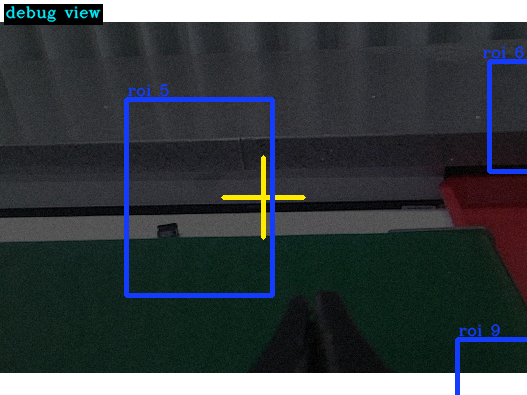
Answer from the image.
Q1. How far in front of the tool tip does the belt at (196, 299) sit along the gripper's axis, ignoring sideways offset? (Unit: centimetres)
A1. Approx. 17.6 cm.

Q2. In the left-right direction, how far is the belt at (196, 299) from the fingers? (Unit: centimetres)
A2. About 7.9 cm to the left.

